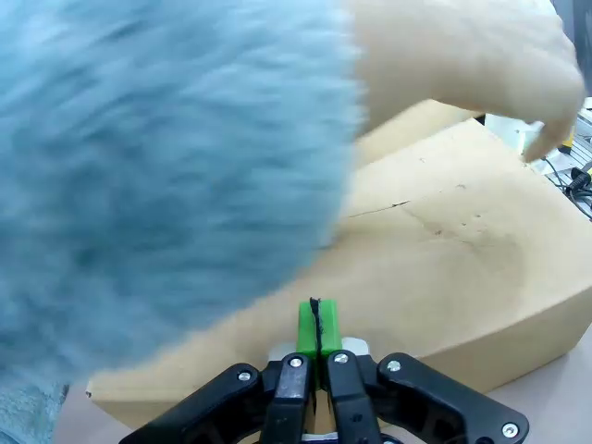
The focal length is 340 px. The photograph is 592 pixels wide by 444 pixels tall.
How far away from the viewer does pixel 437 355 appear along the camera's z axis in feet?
0.494

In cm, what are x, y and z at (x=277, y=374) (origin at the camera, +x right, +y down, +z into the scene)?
(-0.6, 4.9, 10.3)

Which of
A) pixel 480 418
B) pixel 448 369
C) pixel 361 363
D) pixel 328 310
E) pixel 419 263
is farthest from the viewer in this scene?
pixel 419 263

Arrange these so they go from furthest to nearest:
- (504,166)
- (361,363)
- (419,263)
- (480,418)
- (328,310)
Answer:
1. (504,166)
2. (419,263)
3. (328,310)
4. (361,363)
5. (480,418)

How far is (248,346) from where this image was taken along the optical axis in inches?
6.86

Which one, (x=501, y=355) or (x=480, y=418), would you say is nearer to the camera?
(x=480, y=418)

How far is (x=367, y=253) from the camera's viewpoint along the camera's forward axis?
212 mm

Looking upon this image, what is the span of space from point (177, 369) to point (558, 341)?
253mm

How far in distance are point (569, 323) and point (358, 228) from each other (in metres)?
0.167

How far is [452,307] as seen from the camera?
165 mm

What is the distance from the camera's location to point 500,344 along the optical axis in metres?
0.157

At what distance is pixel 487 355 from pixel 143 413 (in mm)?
202

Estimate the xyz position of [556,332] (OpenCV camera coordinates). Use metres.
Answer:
(0.173, 0.070, 0.165)

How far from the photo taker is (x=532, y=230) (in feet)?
0.612

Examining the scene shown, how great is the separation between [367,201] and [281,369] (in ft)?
0.591

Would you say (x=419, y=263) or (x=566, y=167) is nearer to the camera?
(x=419, y=263)

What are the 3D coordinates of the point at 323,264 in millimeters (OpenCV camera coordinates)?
(19, 24, 214)

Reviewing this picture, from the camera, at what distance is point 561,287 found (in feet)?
0.489

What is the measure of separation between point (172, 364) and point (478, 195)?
0.240 meters

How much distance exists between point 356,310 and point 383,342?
0.085 feet

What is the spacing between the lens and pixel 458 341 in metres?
0.149

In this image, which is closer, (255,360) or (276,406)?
(276,406)

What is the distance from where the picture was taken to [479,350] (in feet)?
0.510
